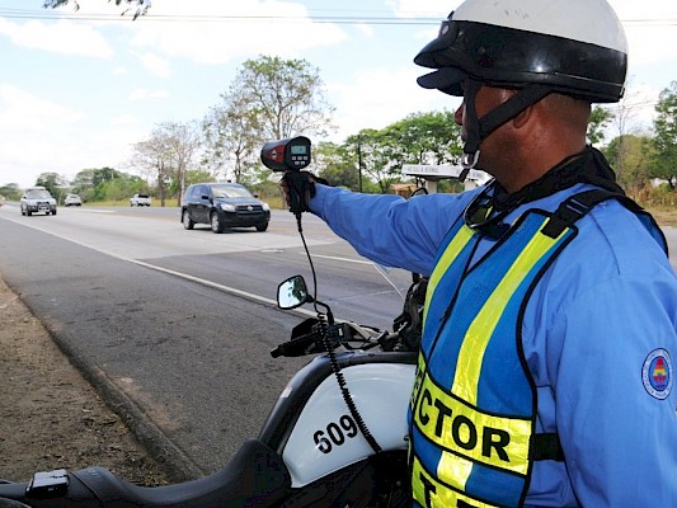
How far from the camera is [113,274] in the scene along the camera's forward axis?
10809 mm

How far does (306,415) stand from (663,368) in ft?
3.67

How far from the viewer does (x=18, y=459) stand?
3445mm

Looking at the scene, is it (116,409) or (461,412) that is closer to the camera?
(461,412)

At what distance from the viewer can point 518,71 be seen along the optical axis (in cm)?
127

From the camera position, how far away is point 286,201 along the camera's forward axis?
2256mm

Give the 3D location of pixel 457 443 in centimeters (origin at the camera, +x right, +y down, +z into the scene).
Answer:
(24, 38, 121)

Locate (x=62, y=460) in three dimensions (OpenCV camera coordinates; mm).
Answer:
(-1544, 1156, 3426)

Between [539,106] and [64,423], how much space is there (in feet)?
12.3

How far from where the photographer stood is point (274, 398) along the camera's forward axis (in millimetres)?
4458

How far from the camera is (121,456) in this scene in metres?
3.49

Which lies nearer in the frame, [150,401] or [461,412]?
[461,412]

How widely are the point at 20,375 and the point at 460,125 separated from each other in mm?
4729

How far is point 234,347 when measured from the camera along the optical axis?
5833 millimetres

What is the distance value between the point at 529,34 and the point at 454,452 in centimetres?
87

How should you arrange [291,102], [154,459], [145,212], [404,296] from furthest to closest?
[291,102], [145,212], [154,459], [404,296]

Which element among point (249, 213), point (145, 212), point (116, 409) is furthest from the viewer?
point (145, 212)

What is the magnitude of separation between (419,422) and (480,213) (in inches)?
19.8

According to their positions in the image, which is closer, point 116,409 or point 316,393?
point 316,393

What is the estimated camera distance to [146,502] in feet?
5.71

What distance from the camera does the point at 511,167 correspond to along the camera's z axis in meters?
1.36

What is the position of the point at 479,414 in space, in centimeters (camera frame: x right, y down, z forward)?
(27, 31, 116)

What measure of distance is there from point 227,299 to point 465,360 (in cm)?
730
